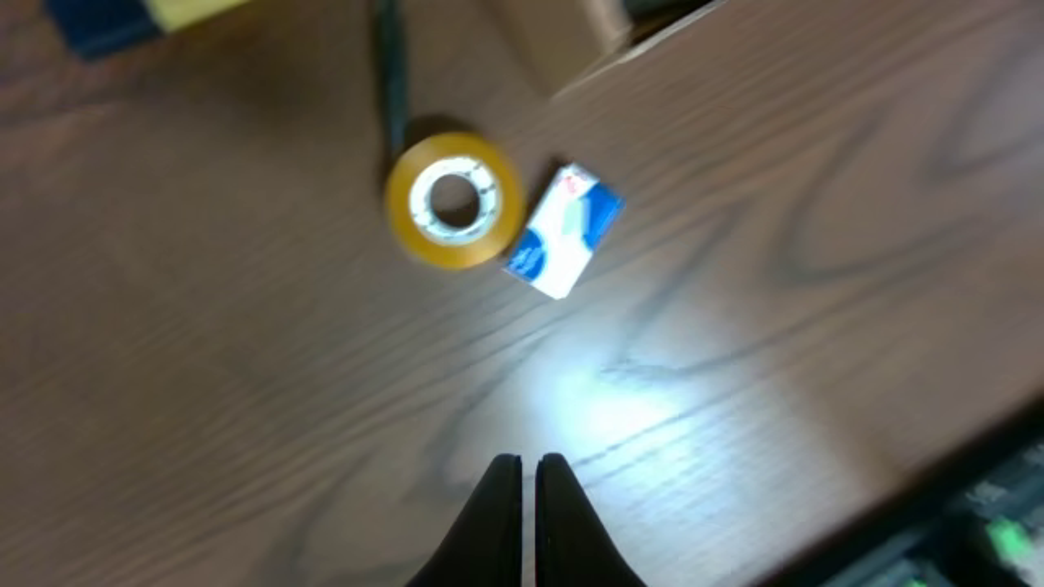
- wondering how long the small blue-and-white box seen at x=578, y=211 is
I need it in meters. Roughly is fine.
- roughly 0.05 meters
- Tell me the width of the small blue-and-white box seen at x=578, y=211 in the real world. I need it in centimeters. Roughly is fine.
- roughly 3 centimeters
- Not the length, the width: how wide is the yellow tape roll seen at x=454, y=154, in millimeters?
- roughly 56 millimeters
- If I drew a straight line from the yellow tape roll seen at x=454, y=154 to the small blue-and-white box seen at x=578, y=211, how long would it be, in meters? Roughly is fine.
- roughly 0.06 meters
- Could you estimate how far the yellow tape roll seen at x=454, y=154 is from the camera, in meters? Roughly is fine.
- roughly 0.21 meters
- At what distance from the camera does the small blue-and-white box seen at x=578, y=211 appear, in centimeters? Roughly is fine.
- roughly 23 centimeters
